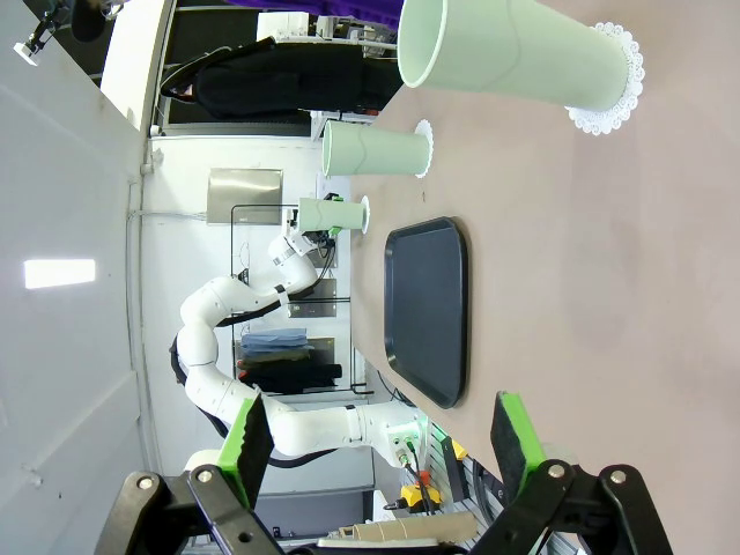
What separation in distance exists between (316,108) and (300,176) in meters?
2.079

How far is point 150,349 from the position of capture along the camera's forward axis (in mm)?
3990

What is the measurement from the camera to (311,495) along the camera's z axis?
4385 mm

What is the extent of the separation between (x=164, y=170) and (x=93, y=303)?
5.880ft

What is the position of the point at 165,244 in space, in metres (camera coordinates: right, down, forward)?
(-2.221, -0.466, 4.038)

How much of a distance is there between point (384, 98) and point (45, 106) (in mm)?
2279

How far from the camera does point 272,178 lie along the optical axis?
4.317 metres

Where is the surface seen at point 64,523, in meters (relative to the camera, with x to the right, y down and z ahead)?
(-2.168, 1.627, 1.991)

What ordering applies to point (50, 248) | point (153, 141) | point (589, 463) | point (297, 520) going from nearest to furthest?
point (589, 463), point (50, 248), point (153, 141), point (297, 520)

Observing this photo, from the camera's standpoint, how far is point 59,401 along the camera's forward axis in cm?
227.6

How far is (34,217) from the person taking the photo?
6.633 ft

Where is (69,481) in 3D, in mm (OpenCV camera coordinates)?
(-2202, 1384, 2210)

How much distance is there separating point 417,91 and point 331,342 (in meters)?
3.915

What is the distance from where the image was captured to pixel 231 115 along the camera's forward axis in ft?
7.645

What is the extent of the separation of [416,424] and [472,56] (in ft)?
3.140

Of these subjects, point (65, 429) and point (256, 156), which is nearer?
point (65, 429)

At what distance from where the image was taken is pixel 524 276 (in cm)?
40.3

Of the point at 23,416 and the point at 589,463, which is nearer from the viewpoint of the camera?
the point at 589,463

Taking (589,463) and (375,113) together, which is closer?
(589,463)

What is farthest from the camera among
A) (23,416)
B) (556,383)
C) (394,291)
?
(23,416)

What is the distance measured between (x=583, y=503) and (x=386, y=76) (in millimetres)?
2607

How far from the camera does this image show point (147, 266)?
157.11 inches

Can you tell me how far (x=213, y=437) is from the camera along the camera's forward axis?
4.119 m
